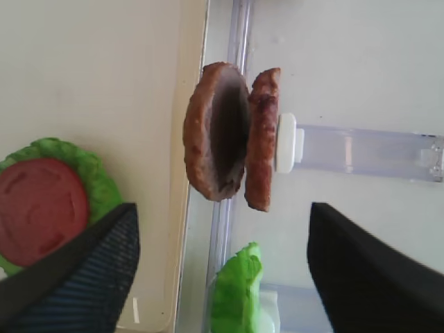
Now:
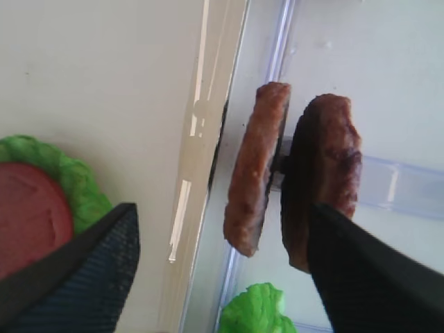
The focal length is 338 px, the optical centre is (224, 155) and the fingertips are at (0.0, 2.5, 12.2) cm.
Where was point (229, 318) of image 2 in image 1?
[224, 281]
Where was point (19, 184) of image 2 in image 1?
[47, 174]
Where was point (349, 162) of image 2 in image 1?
[264, 103]
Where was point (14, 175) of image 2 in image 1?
[44, 168]
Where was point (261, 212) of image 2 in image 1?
[207, 153]
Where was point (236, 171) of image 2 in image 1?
[185, 123]
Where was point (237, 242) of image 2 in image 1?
[196, 182]
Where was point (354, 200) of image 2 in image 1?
[271, 131]
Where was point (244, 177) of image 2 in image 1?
[190, 126]
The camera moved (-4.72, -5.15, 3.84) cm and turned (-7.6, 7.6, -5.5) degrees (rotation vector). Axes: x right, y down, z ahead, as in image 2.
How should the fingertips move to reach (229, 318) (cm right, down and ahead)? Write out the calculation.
Same point in image 1: (224, 281)
Lens distortion: small
Corrected for the turn = (224, 281) rotated by (7.6, -7.6, 5.5) degrees = (170, 230)
Parallax in y = 230 − 318 = -88 px
Pixels from centre = 230 − 155 = 75 px
Depth = (focal length × move down − pixels from centre × move ahead) ÷ parallax = (338 × (-5.15) − 75 × 3.84) ÷ (-88) = (-1740.7 − 288) ÷ (-88) = -2028.7 ÷ (-88) = 23.1 cm
Right of the camera ≈ 0.4 cm
Down from the camera ≈ 11.0 cm
From the fingertips = (right, down, depth) − fingertips = (0.4, 11.0, 23.1) − (0.0, 2.5, 12.2) = (0.4, 8.5, 10.9) cm
Would closing now pinch that exact spot? no
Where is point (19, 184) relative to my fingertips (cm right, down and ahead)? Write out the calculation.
Same point in image 1: (47, 174)
Lens distortion: small
Corrected for the turn = (47, 174) rotated by (7.6, -7.6, 5.5) degrees = (-15, 108)
Parallax in y = 108 − 184 = -76 px
Pixels from centre = 108 − 155 = -47 px
Depth = (focal length × move down − pixels from centre × move ahead) ÷ parallax = (338 × (-5.15) − (-47) × 3.84) ÷ (-76) = (-1740.7 − (-180.48)) ÷ (-76) = -1560.22 ÷ (-76) = 20.5 cm
Right of the camera = (x − centre x) × depth ÷ focal length = (19 − 224) × 20.5 ÷ 338 = -12.4 cm
Down from the camera = (y − centre y) × depth ÷ focal length = (184 − 155) × 20.5 ÷ 338 = 1.8 cm
From the fingertips = (right, down, depth) − fingertips = (-12.4, 1.8, 20.5) − (0.0, 2.5, 12.2) = (-12.4, -0.7, 8.3) cm
Would closing now pinch that exact spot? no
